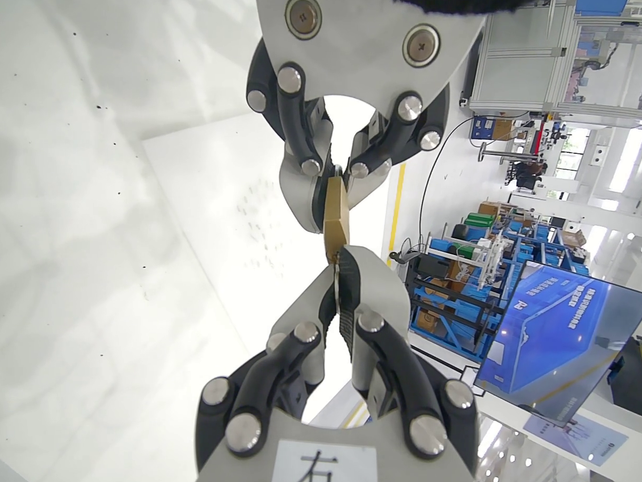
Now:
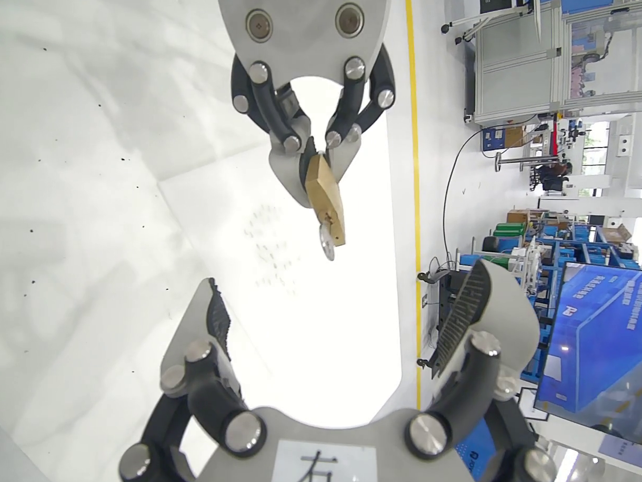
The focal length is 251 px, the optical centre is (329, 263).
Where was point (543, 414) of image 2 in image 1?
[480, 391]
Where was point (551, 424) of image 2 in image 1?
[485, 400]
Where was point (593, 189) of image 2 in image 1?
[560, 192]
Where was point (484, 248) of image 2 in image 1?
[454, 235]
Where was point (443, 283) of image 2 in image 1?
[412, 264]
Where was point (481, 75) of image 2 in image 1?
[485, 59]
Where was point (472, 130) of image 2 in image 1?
[464, 116]
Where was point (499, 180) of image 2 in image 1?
[479, 170]
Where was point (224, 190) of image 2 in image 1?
[219, 158]
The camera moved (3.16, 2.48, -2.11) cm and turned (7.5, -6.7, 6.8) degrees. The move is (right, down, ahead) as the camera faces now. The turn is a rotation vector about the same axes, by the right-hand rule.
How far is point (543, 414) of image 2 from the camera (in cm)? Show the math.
Same point in image 1: (480, 391)
Lens distortion: too large to triangulate
Estimated depth ≈ 225.2 cm
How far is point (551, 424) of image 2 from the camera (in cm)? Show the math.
Same point in image 1: (485, 400)
Lens distortion: too large to triangulate
Estimated depth ≈ 249.3 cm
